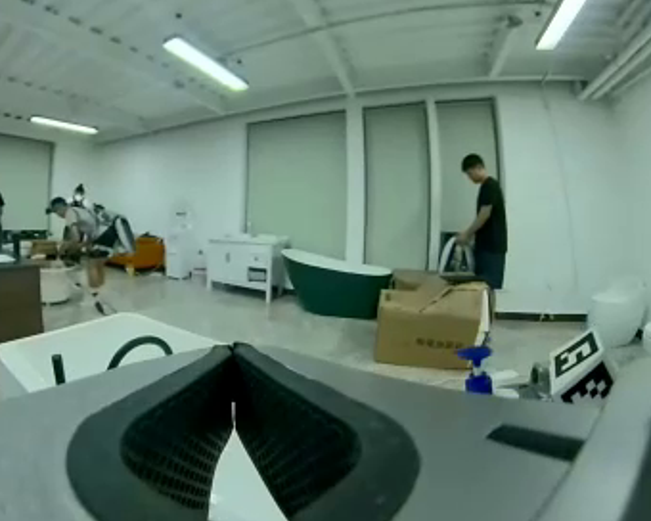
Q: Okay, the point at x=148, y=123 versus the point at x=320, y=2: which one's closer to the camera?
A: Of the point at x=148, y=123 and the point at x=320, y=2, the camera is closer to the point at x=320, y=2.
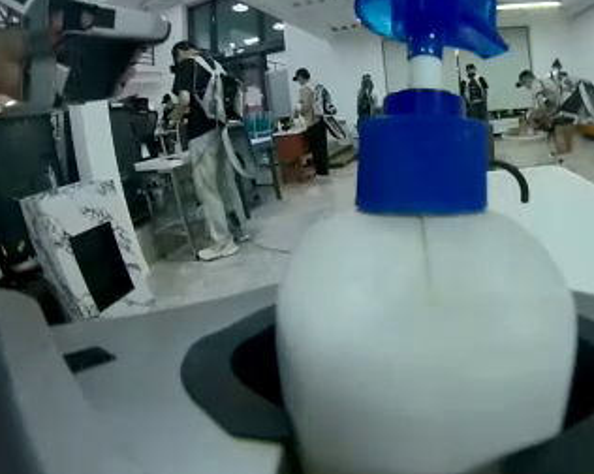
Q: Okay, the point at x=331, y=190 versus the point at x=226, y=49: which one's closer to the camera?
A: Of the point at x=331, y=190 and the point at x=226, y=49, the camera is closer to the point at x=331, y=190.
